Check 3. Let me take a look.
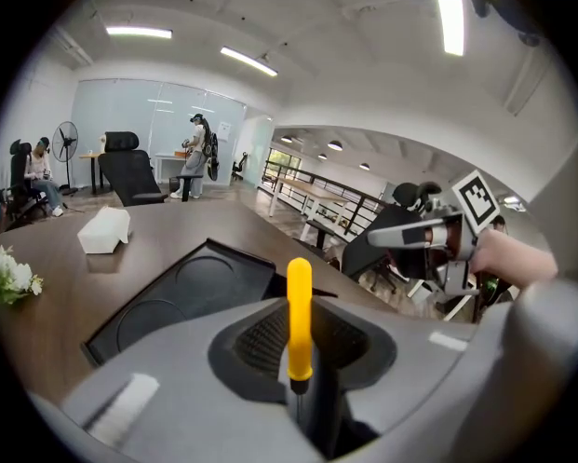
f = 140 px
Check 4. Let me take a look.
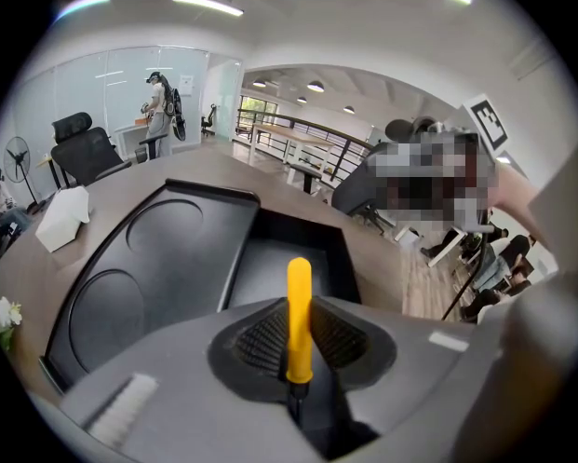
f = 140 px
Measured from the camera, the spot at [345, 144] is 7.3 feet away.
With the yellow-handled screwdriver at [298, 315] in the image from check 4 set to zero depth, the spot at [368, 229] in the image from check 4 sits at 0.7 feet.
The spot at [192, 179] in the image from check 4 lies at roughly 1.0 feet from the camera.
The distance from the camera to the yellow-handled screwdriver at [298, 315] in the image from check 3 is 0.4 feet.
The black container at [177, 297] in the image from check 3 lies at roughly 0.4 feet from the camera.
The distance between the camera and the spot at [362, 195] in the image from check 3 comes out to 7.9 feet.
